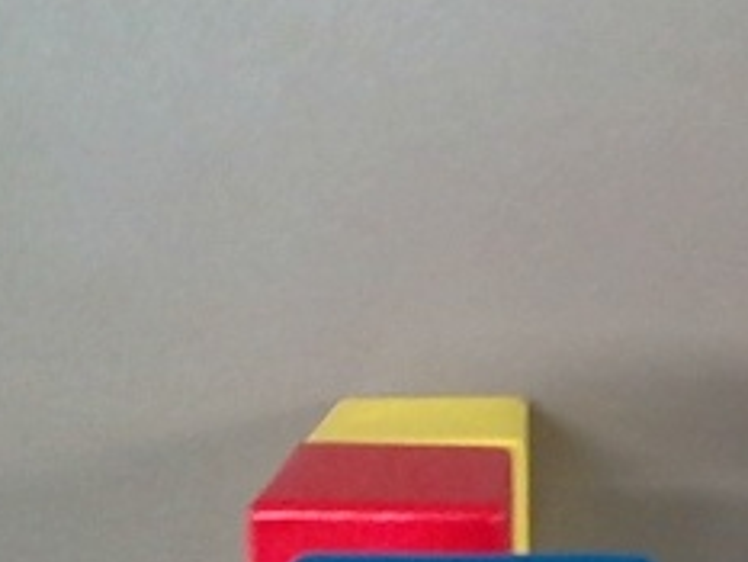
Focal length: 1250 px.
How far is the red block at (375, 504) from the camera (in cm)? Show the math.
Actual size: about 5.4 cm
Edge pixels: (249, 537), (510, 470)
Size in the image = sqrt((510 - 249)^2 + (537 - 470)^2) = 269 px
Depth = focal length * actual size / size in the image = 1250 * 5.4 / 269 = 25.1 cm
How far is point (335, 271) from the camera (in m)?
0.32
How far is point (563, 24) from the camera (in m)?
0.30
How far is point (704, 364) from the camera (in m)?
0.32
